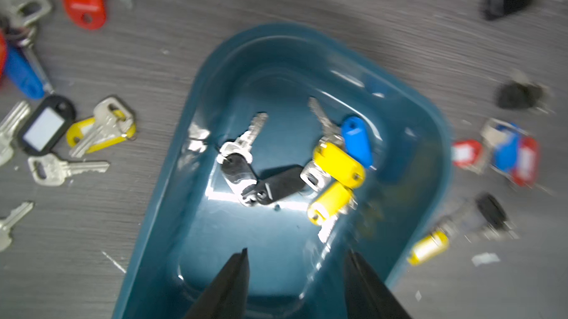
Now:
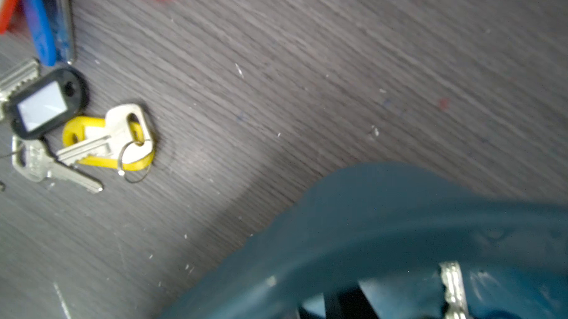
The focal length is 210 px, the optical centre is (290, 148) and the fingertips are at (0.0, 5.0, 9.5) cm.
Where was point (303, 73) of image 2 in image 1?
[201, 38]
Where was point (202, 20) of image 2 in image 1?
[130, 31]
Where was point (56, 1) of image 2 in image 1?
[25, 56]
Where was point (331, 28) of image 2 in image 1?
[203, 10]
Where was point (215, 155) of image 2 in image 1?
[173, 107]
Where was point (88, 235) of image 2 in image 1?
[112, 202]
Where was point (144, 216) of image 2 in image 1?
[145, 167]
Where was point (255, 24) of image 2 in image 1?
[161, 22]
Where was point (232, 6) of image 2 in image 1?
[144, 16]
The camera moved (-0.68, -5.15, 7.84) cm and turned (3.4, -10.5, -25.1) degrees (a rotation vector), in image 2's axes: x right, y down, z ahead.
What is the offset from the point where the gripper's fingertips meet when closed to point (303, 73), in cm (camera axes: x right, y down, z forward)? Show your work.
Match in image 1: (201, 38)
Lens distortion: small, but non-square pixels can throw off triangulation
Depth ~ 8.3 cm
Right of the camera ~ 0.5 cm
Down from the camera ~ -2.8 cm
From the fingertips = (right, down, depth) - fingertips = (0.5, -2.8, 8.3) - (0.0, 5.0, 9.5) = (0.5, -7.8, -1.2) cm
Would the fingertips close on that exact spot? no
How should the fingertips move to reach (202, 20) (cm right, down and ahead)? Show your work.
Match in image 1: (130, 31)
Lens distortion: small, but non-square pixels can throw off triangulation
Depth ~ 8.5 cm
Right of the camera ~ -3.6 cm
Down from the camera ~ -4.9 cm
From the fingertips = (right, down, depth) - fingertips = (-3.6, -4.9, 8.5) - (0.0, 5.0, 9.5) = (-3.6, -9.9, -1.0) cm
Would the fingertips close on that exact spot? no
